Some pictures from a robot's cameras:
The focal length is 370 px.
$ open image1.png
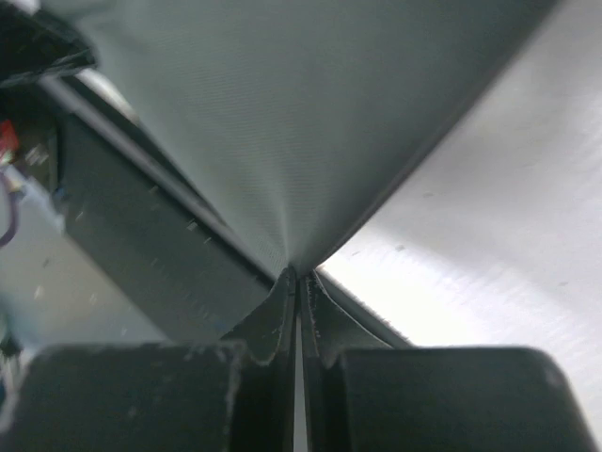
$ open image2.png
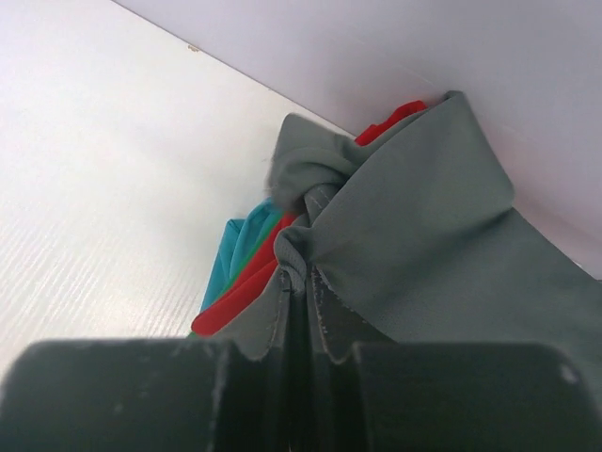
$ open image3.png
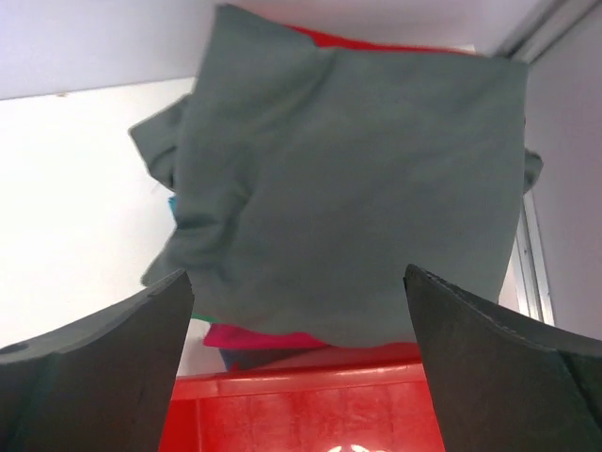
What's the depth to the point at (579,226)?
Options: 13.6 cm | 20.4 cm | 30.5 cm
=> 30.5 cm
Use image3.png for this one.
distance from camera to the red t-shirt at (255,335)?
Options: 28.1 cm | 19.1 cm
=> 28.1 cm
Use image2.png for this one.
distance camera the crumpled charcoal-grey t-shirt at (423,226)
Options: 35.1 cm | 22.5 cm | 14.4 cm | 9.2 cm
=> 22.5 cm
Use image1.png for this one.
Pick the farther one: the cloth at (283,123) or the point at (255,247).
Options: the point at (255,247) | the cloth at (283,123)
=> the point at (255,247)
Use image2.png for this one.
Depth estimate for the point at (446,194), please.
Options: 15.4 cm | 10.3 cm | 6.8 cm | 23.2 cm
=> 23.2 cm
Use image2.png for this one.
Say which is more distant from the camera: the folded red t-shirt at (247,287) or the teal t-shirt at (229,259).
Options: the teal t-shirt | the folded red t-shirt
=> the teal t-shirt
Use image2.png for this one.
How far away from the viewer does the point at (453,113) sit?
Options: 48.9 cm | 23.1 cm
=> 23.1 cm
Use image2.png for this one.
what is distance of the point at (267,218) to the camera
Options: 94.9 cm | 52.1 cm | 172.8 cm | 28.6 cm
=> 28.6 cm
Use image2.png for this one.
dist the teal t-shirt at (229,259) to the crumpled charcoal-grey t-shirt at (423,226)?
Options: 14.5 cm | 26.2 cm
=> 14.5 cm
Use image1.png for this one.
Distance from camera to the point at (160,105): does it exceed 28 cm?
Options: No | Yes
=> No
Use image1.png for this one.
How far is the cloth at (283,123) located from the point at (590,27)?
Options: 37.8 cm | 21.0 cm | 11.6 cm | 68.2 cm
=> 11.6 cm
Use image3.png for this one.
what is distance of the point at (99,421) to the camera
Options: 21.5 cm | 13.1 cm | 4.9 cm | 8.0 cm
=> 8.0 cm
